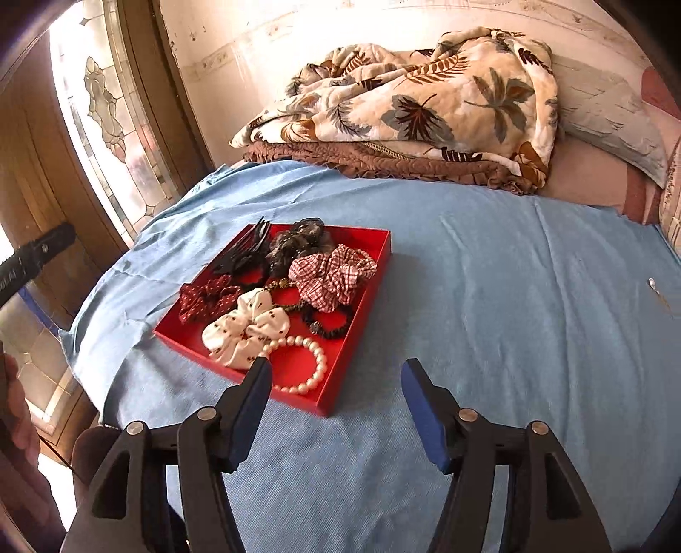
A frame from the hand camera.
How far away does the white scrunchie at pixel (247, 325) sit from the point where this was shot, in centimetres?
26.8 cm
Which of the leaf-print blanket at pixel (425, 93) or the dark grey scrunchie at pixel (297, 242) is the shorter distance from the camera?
The dark grey scrunchie
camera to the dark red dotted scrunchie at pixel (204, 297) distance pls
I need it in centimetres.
30.0 cm
